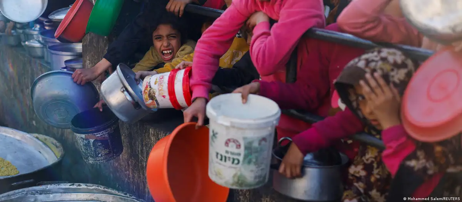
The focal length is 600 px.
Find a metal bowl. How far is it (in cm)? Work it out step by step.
Pixel: (61, 97)
Opposite edges: (31, 97), (99, 99)
Size in pixels = sqrt((99 - 31)^2 + (99 - 97)^2) = 68 px
Real size ≈ 29.1 cm
Distance from the camera = focal length * real size / size in pixels = 600 * 29.1 / 68 = 256.8 cm
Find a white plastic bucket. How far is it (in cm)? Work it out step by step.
Pixel: (240, 139)
Opposite edges: (237, 188), (240, 94)
Size in pixels = sqrt((240 - 237)^2 + (188 - 94)^2) = 94 px
Real size ≈ 26.3 cm
Distance from the camera = focal length * real size / size in pixels = 600 * 26.3 / 94 = 167.9 cm
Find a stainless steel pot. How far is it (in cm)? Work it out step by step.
Pixel: (124, 95)
Opposite edges: (114, 72), (136, 121)
Size in pixels = sqrt((136 - 114)^2 + (121 - 72)^2) = 54 px
Real size ≈ 19.7 cm
Distance from the camera = focal length * real size / size in pixels = 600 * 19.7 / 54 = 218.9 cm
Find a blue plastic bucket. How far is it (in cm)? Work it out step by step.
Pixel: (97, 135)
Opposite edges: (87, 111), (109, 160)
Size in pixels = sqrt((109 - 87)^2 + (160 - 111)^2) = 54 px
Real size ≈ 22.4 cm
Distance from the camera = focal length * real size / size in pixels = 600 * 22.4 / 54 = 248.9 cm
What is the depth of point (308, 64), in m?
1.840
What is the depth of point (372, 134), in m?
1.703
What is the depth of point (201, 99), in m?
1.975
